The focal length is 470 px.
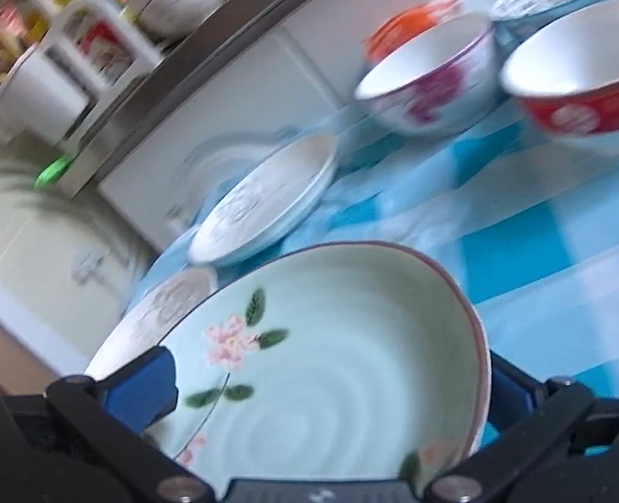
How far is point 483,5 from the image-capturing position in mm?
404

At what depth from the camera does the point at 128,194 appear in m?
0.652

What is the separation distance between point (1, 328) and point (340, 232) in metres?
0.488

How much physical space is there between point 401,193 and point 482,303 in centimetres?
13.0

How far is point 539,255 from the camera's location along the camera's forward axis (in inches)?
7.38

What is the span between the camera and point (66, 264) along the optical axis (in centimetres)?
65.9

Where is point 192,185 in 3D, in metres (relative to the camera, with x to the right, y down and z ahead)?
(-0.161, -0.089, 0.620)

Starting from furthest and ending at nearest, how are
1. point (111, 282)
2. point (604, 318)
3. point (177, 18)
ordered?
point (111, 282), point (177, 18), point (604, 318)

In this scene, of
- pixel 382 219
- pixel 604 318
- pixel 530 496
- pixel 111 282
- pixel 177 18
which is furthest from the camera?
pixel 111 282

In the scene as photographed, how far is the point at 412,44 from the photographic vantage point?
367mm

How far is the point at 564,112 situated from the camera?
0.176 m

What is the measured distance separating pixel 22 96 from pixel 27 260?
0.791 ft

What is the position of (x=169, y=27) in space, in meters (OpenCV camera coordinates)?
(-0.168, -0.264, 0.493)

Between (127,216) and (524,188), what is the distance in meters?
0.597

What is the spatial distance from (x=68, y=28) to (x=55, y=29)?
0.060 feet

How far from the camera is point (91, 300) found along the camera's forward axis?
0.675 meters

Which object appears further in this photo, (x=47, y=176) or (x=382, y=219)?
(x=47, y=176)

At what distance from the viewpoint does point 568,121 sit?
0.179 m

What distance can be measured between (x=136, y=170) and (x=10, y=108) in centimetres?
20.7

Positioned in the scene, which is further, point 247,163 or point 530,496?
point 247,163

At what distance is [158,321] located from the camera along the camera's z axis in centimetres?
39.6

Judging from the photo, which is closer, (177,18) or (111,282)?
(177,18)

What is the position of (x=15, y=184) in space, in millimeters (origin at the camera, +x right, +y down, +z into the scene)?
(-461, -102, 624)
